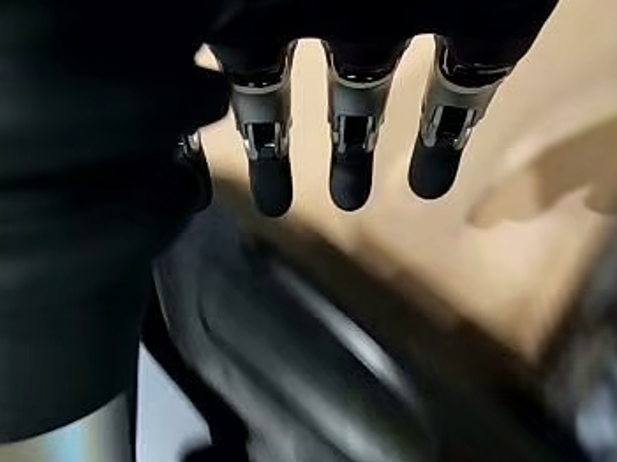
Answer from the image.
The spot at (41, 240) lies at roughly 3 in from the camera.
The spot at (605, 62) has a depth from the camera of 9 in.
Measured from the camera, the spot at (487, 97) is 6 in away.
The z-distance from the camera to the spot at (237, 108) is 6 in.
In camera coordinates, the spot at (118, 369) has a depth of 4 in.
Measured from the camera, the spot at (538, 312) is 11 in away.
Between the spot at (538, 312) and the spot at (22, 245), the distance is 10 in.
